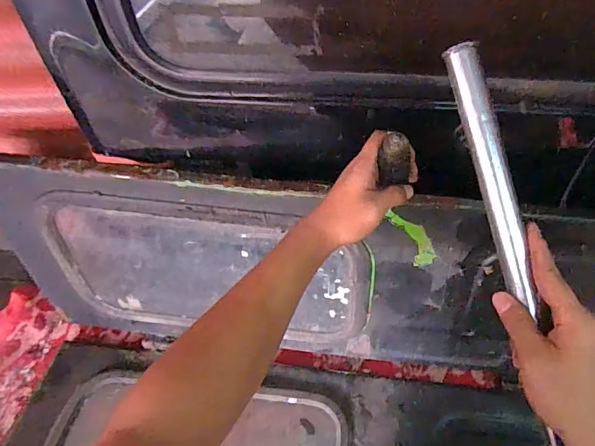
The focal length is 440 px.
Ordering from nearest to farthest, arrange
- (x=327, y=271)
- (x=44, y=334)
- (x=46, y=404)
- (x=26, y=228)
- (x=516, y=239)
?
(x=516, y=239) → (x=327, y=271) → (x=26, y=228) → (x=46, y=404) → (x=44, y=334)

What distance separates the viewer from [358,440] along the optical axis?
69.0 centimetres

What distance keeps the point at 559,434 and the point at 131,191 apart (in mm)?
543

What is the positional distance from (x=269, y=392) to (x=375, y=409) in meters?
0.180

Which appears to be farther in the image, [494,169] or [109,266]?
[109,266]

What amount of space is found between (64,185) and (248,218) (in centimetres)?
23.9

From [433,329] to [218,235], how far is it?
0.363 metres

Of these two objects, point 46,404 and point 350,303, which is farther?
point 46,404

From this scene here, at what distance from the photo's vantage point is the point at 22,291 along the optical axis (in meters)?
0.903

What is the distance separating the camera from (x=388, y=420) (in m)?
0.702

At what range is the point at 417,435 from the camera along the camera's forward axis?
0.685m

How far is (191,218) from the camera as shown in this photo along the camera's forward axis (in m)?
0.607

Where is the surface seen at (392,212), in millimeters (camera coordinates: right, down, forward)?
(121, -13, 535)

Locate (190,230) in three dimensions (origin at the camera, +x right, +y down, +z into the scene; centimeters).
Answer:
(-14.1, 1.1, 63.6)

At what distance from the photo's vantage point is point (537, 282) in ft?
0.989

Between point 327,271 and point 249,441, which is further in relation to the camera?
point 249,441

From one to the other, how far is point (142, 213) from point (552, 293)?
1.685 ft

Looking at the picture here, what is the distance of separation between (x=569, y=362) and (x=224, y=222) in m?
0.439

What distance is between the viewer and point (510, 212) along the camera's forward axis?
0.315 m

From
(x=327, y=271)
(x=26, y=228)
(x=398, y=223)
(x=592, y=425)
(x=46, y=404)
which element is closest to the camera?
(x=592, y=425)

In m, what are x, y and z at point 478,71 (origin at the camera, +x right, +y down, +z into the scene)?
(0.136, -0.113, 0.312)

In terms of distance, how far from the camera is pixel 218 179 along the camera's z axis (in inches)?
22.54

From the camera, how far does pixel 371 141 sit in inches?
16.86
